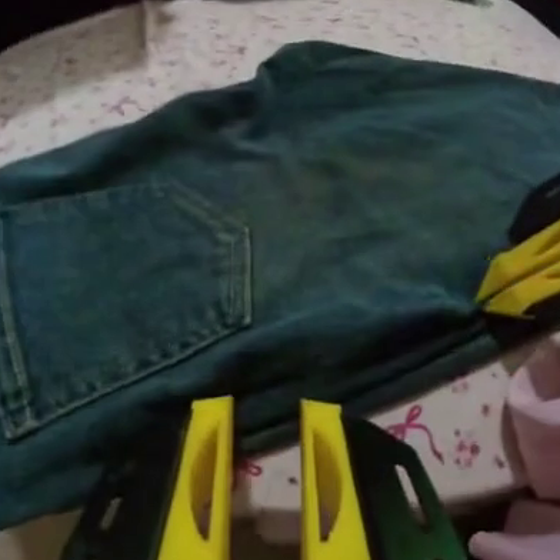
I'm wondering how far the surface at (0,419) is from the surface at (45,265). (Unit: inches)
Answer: Close to 3.2in.
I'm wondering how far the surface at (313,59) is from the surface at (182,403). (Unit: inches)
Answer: Close to 11.8in.
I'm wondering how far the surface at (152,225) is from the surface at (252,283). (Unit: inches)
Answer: Close to 2.7in.
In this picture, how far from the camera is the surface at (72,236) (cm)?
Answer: I'd estimate 20.5cm.
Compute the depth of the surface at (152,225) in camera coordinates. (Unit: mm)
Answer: Maybe 221mm.
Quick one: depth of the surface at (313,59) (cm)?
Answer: The camera is 32.8cm from the surface at (313,59).
